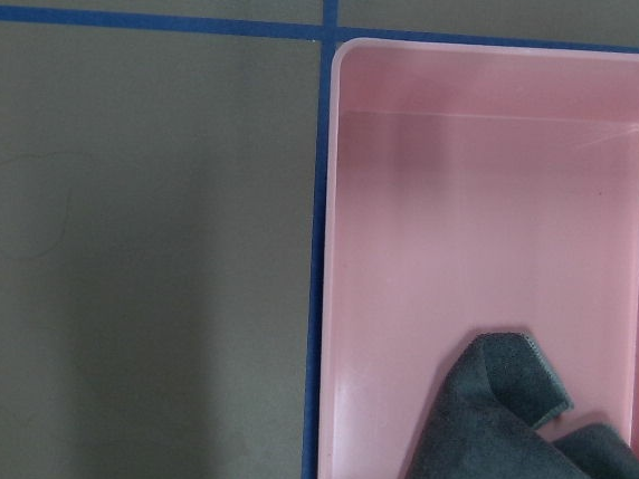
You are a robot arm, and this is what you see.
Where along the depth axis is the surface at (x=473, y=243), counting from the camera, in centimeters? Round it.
approx. 36 cm

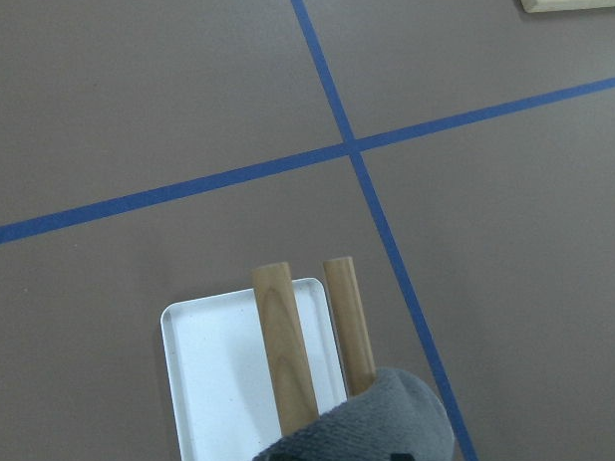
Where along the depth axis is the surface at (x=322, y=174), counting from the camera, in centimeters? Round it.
approx. 34 cm

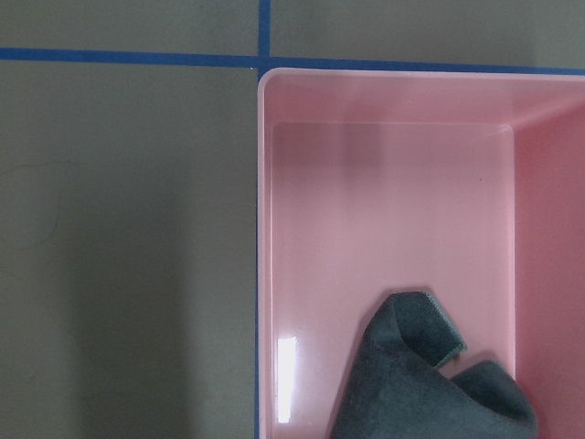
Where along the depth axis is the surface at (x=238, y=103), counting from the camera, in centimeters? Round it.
approx. 37 cm

